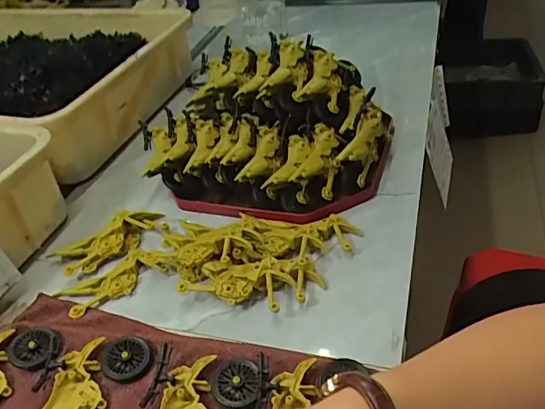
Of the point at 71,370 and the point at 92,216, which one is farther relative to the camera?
the point at 92,216

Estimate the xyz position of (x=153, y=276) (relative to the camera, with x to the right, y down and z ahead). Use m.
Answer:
(-0.111, 0.067, 0.467)

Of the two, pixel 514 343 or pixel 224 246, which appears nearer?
pixel 514 343

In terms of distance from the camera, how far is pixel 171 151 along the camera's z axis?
0.55 metres

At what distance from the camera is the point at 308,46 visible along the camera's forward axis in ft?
1.85

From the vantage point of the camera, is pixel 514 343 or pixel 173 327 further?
pixel 173 327

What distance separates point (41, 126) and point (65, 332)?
0.714 ft

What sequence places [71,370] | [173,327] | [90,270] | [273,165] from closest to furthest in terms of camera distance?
[71,370] < [173,327] < [90,270] < [273,165]

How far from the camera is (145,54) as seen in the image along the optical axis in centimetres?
63.4

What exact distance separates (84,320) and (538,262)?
2.338 ft

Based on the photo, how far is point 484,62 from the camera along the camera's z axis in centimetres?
188.3

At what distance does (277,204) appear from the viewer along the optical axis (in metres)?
0.51

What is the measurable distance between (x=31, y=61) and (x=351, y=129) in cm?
47.3

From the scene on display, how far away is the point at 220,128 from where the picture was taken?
0.57 meters

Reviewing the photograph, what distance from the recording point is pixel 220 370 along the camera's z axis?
14.33 inches

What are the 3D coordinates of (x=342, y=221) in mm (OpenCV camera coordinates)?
(68, 16, 484)

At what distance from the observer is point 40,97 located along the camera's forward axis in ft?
2.26

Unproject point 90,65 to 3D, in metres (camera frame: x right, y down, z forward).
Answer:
(-0.258, -0.197, 0.709)

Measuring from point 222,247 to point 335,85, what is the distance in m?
0.24

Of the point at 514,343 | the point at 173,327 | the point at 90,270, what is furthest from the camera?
the point at 90,270

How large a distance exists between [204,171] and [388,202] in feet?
0.65

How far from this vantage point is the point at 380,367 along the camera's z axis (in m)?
0.37

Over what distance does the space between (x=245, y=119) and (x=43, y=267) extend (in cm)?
25.7
